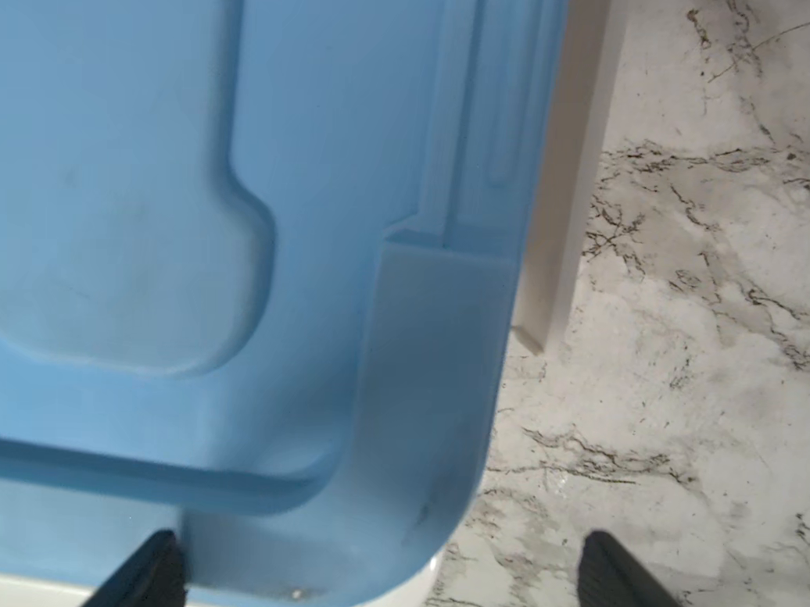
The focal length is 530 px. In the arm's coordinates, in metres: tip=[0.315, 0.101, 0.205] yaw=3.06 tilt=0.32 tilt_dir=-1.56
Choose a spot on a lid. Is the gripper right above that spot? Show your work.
Lid: pixel (64, 180)
Where the gripper would land: (379, 550)
Offset right in the image ≈ -0.055 m
Offset up in the image ≈ 0.064 m
Image right, in the arm's axes = (cos(yaw), sin(yaw)) = (cos(3.06), sin(3.06)) = (-0.997, 0.082)
Image up, in the arm's axes = (-sin(yaw), cos(yaw)) = (-0.082, -0.997)
Move = offset right × image right + offset up × image up = -0.055 × (-0.997, 0.082) + 0.064 × (-0.082, -0.997) = (0.050, -0.068) m
Goal = tip + move = (0.315, 0.101) + (0.050, -0.068) = (0.365, 0.033) m
Length of the move = √(0.050² + (-0.068)²) = 0.084 m
Lined up (within 0.02 m)? 0.084 ≥ 0.02, so no
